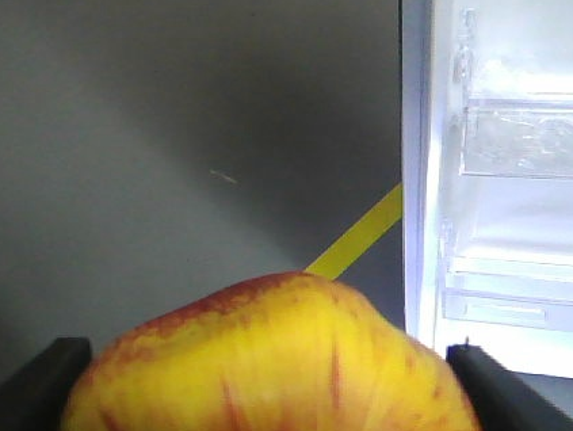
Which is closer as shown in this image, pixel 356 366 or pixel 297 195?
pixel 356 366

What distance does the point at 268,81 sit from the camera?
1481 millimetres

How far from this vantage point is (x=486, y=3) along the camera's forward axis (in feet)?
1.410

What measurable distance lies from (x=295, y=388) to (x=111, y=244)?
49.81 inches

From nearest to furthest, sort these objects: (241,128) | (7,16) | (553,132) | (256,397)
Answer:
(256,397) → (553,132) → (241,128) → (7,16)

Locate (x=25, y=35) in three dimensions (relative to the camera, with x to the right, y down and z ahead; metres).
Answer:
(-0.655, -0.451, 1.688)

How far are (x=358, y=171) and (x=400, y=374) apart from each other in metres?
1.231

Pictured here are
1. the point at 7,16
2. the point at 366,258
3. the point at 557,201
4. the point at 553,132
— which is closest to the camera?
the point at 553,132

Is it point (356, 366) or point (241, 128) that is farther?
point (241, 128)

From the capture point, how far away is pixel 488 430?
0.326 feet

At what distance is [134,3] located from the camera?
169.3 cm

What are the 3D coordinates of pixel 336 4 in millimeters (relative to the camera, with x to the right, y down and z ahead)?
(117, -493, 1581)

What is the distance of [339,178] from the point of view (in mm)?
1314

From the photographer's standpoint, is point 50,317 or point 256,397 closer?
point 256,397

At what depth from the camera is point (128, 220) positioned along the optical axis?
4.375 feet

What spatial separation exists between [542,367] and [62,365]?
98.3 centimetres

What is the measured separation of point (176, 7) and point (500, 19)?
1341 millimetres

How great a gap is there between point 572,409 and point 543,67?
2.343 ft

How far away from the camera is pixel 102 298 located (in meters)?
1.243

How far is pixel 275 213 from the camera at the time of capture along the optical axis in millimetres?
1291

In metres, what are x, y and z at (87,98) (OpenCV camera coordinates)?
(-0.455, -0.269, 1.536)

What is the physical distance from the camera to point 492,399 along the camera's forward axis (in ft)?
0.329
